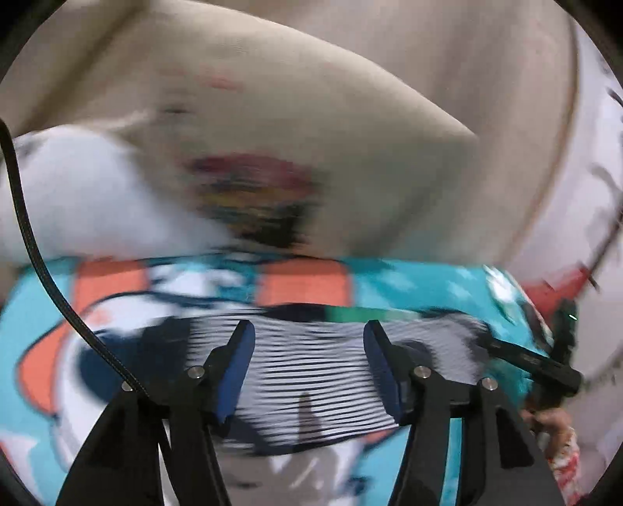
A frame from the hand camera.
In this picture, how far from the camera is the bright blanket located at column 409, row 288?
Around 374 mm

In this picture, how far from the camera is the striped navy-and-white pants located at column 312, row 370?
Around 220 mm

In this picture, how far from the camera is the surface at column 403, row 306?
Around 339 mm

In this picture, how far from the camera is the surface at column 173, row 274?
Around 279 mm

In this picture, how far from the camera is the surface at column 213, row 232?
Around 293 mm

